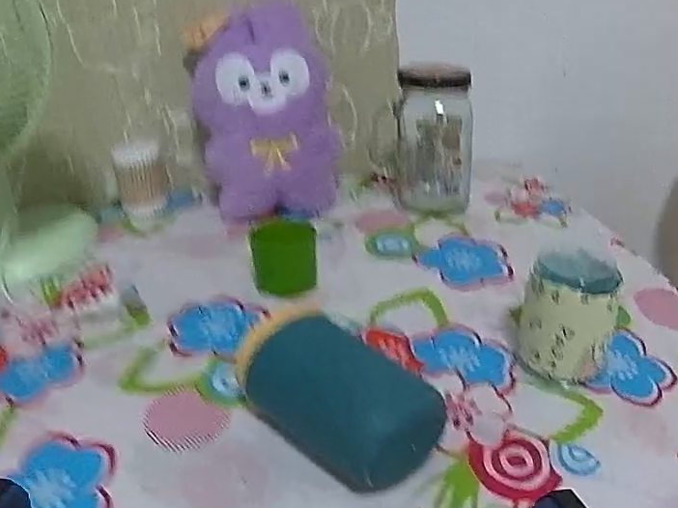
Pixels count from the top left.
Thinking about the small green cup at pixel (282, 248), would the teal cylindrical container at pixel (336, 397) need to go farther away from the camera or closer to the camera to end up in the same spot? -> farther
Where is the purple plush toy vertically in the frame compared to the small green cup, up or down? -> up
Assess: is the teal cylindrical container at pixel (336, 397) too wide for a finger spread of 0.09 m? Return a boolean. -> false
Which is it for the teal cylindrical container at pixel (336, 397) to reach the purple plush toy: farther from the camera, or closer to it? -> farther
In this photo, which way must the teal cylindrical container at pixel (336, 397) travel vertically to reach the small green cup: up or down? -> up
